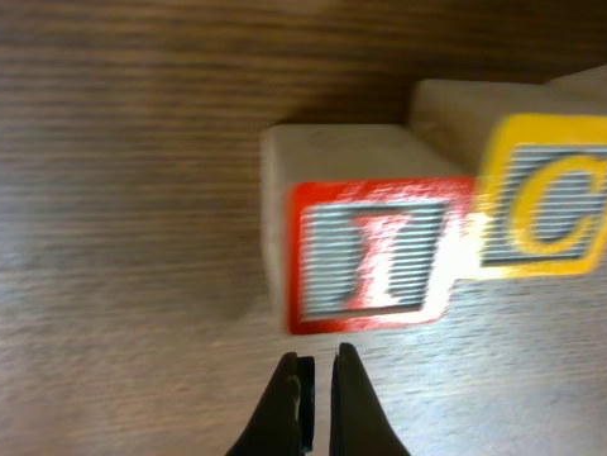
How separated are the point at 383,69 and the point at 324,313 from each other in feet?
0.16

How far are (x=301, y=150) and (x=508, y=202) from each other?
0.04m

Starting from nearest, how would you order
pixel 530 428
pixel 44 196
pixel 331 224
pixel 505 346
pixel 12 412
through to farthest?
1. pixel 331 224
2. pixel 44 196
3. pixel 12 412
4. pixel 505 346
5. pixel 530 428

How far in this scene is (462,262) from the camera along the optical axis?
0.07 m

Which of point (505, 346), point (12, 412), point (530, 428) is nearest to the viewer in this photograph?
point (12, 412)

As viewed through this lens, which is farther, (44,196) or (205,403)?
(205,403)

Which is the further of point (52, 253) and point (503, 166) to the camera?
point (52, 253)

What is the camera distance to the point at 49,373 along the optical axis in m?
0.10

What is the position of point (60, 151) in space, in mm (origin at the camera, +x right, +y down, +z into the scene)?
(-47, -15, 79)

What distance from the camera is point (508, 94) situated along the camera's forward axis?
75 millimetres

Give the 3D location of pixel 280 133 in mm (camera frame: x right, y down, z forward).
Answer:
(-4, -18, 79)

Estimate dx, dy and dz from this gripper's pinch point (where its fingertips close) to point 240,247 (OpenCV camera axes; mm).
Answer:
(-15, -29, 1)

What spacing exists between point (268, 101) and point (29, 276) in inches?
2.57

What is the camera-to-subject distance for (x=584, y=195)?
0.07 metres

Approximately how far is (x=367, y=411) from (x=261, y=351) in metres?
0.05

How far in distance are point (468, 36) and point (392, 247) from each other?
0.05 meters

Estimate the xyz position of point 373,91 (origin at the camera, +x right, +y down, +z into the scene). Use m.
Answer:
(0.014, -0.028, 0.084)

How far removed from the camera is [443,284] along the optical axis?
0.07 meters

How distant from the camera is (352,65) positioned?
0.08m

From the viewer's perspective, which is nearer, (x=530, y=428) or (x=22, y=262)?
(x=22, y=262)

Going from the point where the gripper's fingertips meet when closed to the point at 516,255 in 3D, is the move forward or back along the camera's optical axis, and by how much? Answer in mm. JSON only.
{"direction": "back", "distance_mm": 23}

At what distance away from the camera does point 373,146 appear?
74 millimetres

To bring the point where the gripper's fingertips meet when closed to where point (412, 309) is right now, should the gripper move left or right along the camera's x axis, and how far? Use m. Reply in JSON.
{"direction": "right", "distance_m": 0.020}

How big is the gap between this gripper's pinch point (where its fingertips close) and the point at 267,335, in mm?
19

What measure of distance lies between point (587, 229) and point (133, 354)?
0.11m

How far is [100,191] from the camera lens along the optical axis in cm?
8.5

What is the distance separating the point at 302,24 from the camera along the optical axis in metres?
0.08
